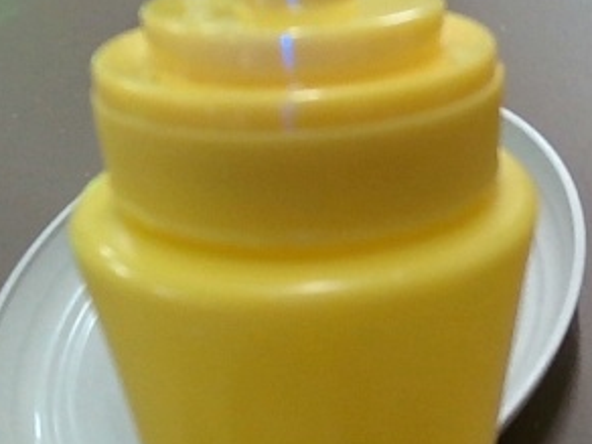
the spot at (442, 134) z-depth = 3 inches
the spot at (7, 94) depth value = 19 inches
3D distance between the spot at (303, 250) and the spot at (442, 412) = 1 inch
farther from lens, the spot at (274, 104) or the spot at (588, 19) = the spot at (588, 19)
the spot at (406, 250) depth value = 3 inches
